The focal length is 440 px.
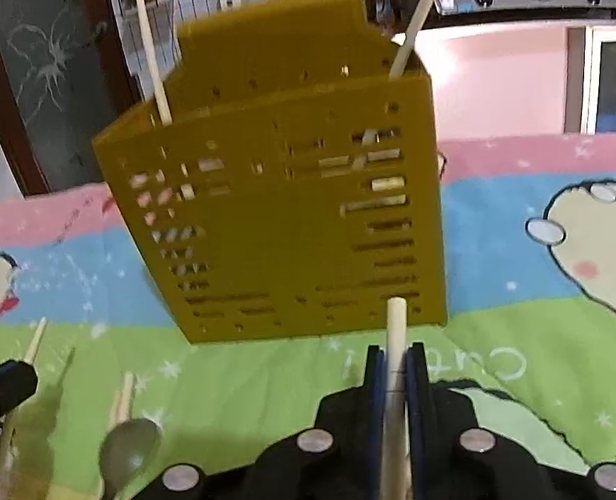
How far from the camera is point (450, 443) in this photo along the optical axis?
73 mm

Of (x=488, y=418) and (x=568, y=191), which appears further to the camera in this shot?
(x=568, y=191)

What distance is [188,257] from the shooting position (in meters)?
0.214

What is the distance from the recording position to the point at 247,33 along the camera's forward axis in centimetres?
21.5

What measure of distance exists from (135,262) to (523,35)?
1.184 m

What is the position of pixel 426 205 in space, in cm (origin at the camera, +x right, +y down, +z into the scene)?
(5.1, -1.9, 18.2)

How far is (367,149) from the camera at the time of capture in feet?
0.557

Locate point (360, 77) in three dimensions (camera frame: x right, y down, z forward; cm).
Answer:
(2.6, -9.4, 22.3)

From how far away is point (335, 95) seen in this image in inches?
6.22

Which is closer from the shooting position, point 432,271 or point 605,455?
point 605,455

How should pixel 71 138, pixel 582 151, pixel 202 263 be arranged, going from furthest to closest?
pixel 71 138 → pixel 582 151 → pixel 202 263

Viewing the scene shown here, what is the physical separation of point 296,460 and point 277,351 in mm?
162

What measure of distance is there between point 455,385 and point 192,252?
0.140 metres

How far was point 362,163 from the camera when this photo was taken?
174mm

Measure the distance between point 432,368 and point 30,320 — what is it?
30.6 cm

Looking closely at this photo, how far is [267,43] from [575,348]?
22.2 centimetres

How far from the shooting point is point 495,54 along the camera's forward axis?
3.420ft

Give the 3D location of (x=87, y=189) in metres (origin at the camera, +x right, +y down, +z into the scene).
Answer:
(-0.272, -0.070, 0.480)

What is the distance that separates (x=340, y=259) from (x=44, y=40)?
5.438 feet

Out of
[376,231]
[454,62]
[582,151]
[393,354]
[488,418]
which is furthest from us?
[454,62]

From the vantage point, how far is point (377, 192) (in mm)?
180

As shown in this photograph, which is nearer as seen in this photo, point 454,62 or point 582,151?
point 582,151

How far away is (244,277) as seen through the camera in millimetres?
216
